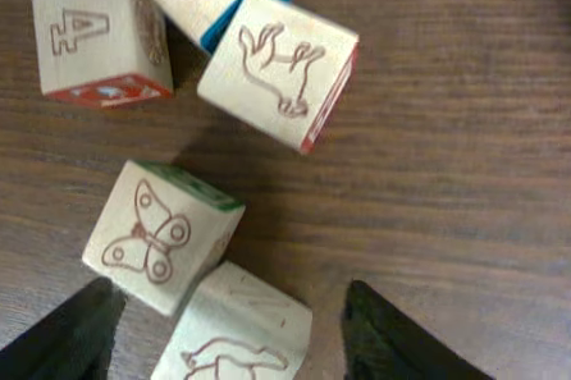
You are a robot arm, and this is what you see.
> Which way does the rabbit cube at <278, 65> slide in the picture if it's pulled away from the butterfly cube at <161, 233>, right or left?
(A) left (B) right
B
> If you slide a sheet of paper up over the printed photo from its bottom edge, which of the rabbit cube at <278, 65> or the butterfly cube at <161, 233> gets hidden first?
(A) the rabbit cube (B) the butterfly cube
B
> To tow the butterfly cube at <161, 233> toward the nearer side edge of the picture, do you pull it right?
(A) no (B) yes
A
